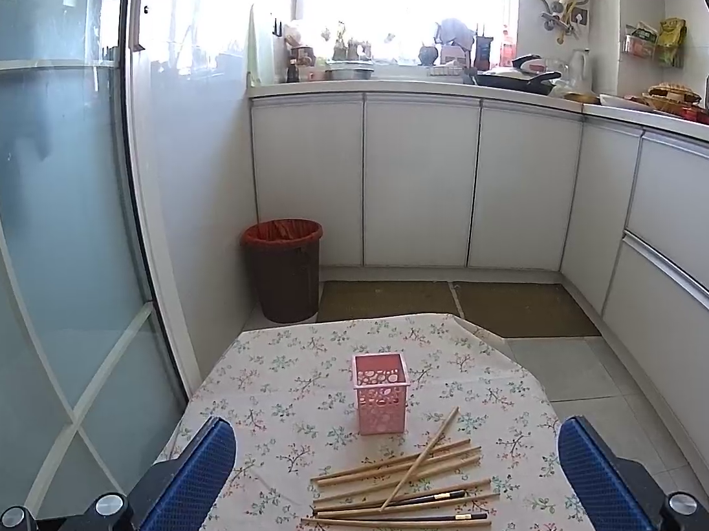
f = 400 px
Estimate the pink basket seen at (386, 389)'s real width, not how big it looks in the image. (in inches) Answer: 2.7 inches.
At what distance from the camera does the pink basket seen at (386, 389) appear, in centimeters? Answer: 53.6 centimeters.
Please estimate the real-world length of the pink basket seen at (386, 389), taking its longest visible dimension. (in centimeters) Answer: 12.0 centimeters.
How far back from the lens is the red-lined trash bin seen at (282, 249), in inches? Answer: 45.9 inches.
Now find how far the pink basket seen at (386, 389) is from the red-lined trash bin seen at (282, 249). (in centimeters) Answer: 77.5 centimeters.
